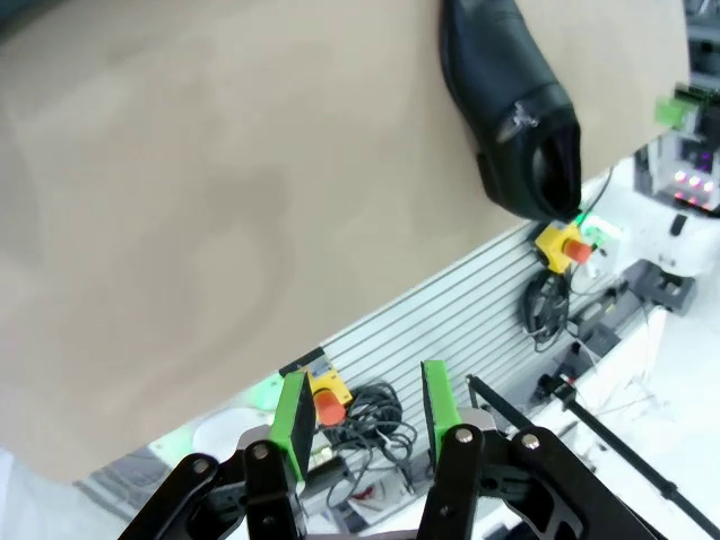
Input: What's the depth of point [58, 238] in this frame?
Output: Its depth is about 26.6cm.
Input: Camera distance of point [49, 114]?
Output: I'd say 22.7cm.
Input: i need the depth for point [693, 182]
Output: Close to 207.9cm.
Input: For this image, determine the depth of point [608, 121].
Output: It's about 47.8cm away.
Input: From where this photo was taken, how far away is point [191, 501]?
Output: Point [191, 501] sits about 8.4cm away.
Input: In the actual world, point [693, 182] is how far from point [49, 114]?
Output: I get 314.1cm.
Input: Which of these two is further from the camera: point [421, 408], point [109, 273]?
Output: Point [421, 408] is more distant.
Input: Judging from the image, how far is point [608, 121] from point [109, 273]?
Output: Roughly 62.4cm in a straight line.
